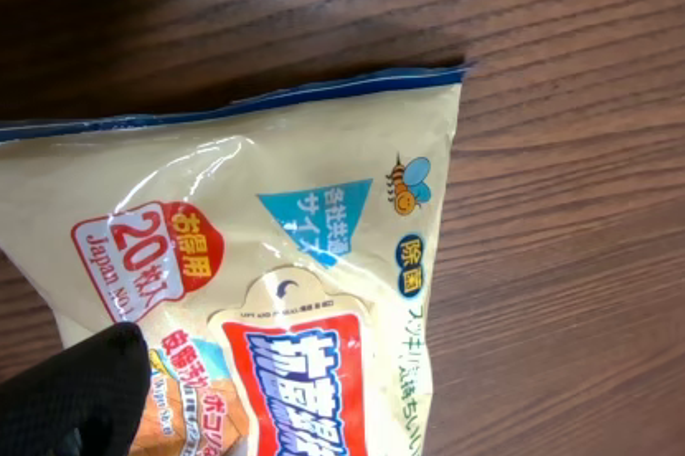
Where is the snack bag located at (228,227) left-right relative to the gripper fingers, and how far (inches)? 2.0 to the left
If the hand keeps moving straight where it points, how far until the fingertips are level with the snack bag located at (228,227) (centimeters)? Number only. 5.2
